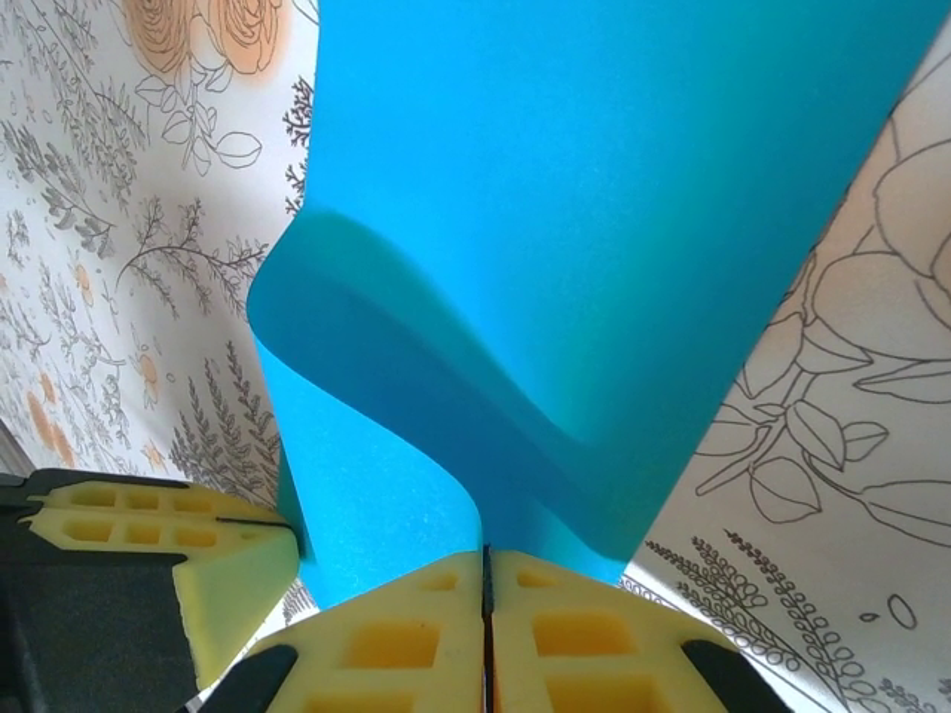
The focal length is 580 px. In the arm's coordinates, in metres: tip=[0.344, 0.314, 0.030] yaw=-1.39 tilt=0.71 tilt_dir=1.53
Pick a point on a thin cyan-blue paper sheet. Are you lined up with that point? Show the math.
Thin cyan-blue paper sheet: pixel (569, 201)
Spot straight below the gripper: (545, 529)
Gap right in the picture ≈ 0.003 m
Gap up in the picture ≈ 0.057 m
Picture right, in the arm's axes = (cos(yaw), sin(yaw)) = (cos(-1.39), sin(-1.39)) = (0.180, -0.984)
Picture up, in the arm's axes = (-sin(yaw), cos(yaw)) = (0.984, 0.180)
Move = gap right * picture right + gap up * picture up = 0.003 * (0.180, -0.984) + 0.057 * (0.984, 0.180) = (0.057, 0.007) m
Target = tip + move = (0.344, 0.314) + (0.057, 0.007) = (0.401, 0.321) m
Length of the move = sqrt(0.057^2 + 0.007^2) = 0.057 m
Lined up (within 0.02 m)? 0.057 >= 0.02, so no
